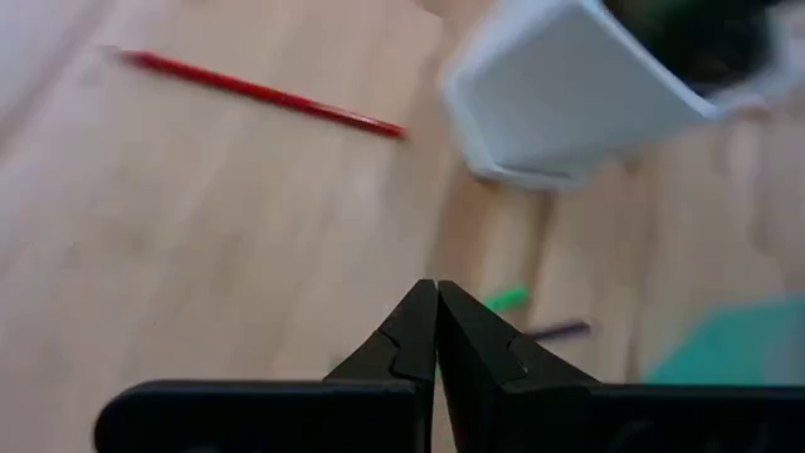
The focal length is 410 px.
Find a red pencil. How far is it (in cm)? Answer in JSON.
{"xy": [144, 58], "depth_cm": 22.4}
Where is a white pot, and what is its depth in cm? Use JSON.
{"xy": [562, 95], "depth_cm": 19.6}
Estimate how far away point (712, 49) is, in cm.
18.6
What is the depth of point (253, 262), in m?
0.224
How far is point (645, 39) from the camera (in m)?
0.180
